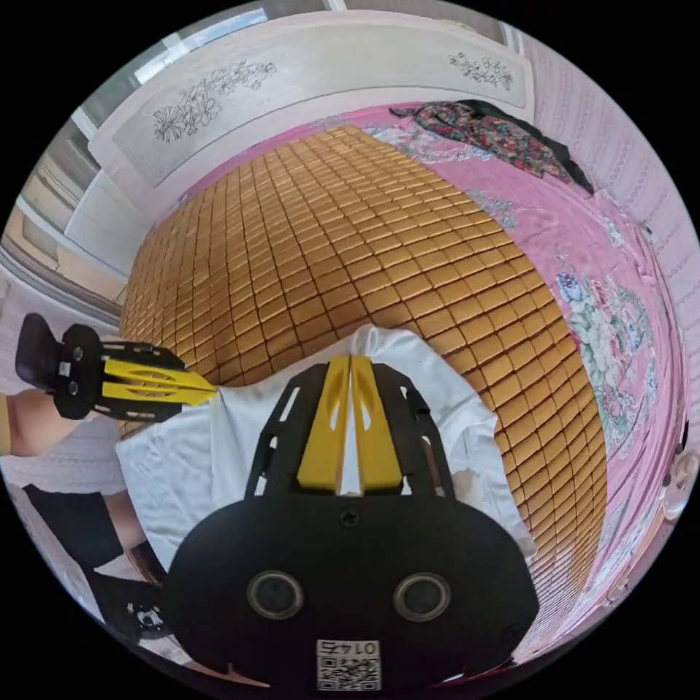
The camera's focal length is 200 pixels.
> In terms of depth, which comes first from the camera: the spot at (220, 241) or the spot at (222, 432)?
the spot at (222, 432)
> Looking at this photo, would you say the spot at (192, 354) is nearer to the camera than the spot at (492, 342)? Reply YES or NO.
NO
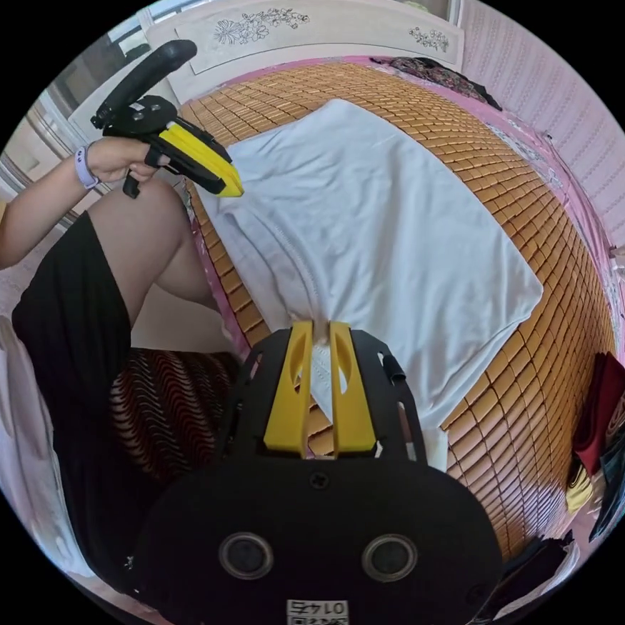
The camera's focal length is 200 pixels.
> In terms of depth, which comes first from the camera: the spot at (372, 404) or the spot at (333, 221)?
the spot at (372, 404)
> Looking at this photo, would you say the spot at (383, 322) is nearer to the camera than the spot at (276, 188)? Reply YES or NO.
YES
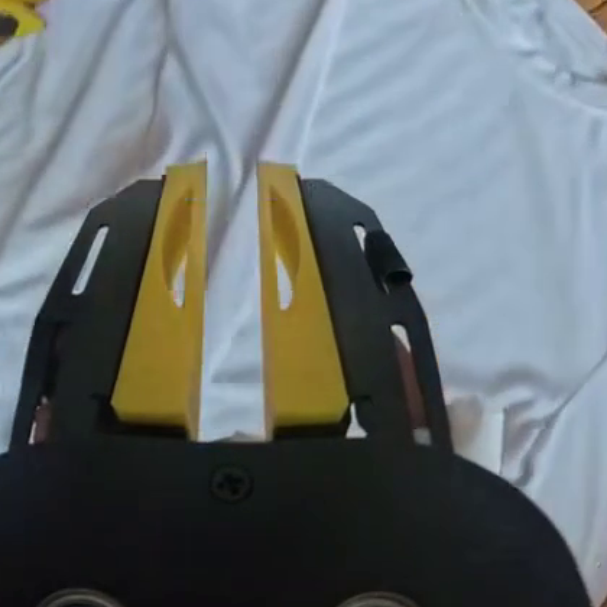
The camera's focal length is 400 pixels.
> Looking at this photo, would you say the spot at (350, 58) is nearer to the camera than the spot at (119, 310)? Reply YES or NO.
NO
